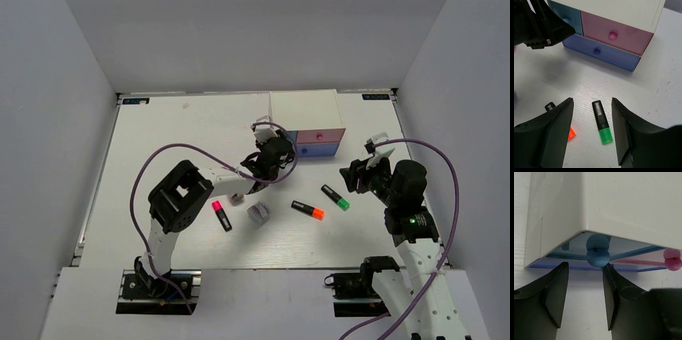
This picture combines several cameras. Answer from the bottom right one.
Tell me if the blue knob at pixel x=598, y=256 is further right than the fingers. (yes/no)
yes

